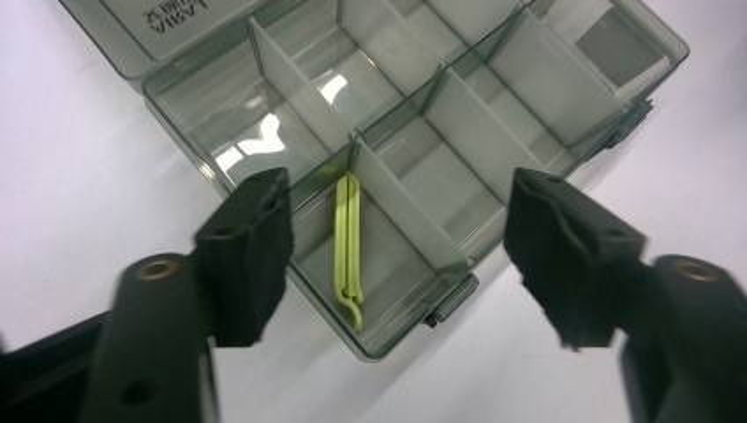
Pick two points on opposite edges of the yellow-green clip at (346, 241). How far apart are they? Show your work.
Real span ≈ 5.7 cm
Edges: (345, 175), (349, 311)
Span in pixels = √((349 - 345)² + (311 - 175)²) = 136 px
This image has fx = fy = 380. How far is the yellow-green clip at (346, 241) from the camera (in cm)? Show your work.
Distance = focal length · real span / span in pixels = 380 · 5.7 / 136 = 15.9 cm
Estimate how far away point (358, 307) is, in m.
0.16
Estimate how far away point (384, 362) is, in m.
0.16
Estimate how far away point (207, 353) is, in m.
0.06
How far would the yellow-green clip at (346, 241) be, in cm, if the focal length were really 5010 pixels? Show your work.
Distance = focal length · real span / span in pixels = 5010 · 5.7 / 136 = 210.0 cm
